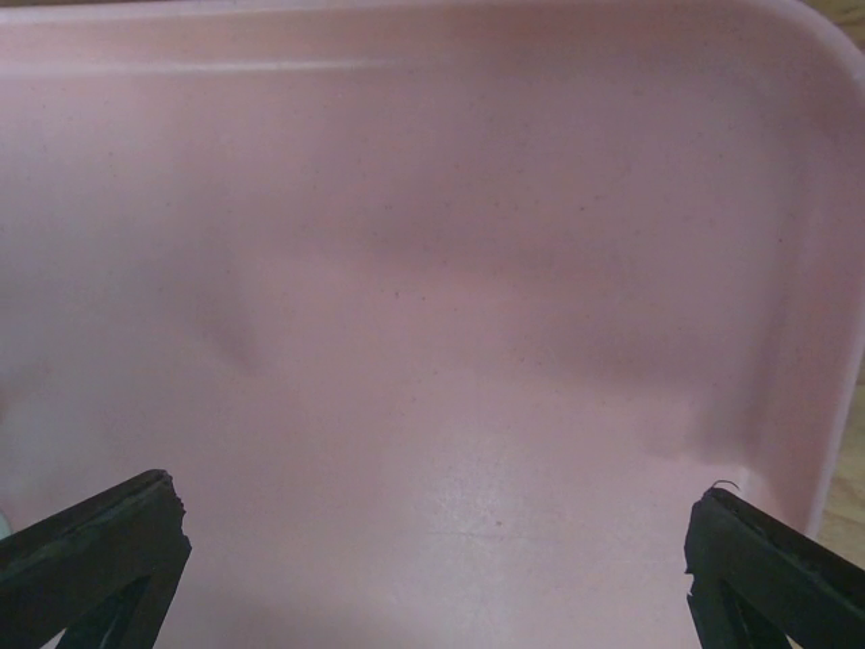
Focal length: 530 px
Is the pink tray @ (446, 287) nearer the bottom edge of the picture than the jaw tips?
No.
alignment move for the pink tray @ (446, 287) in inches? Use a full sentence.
The sideways and vertical offset from the gripper's axis to the pink tray is 0.0 in to the right and 1.2 in up.
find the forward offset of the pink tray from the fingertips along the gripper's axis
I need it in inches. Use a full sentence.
The along-axis distance from the fingertips to the pink tray works out to 1.1 in.
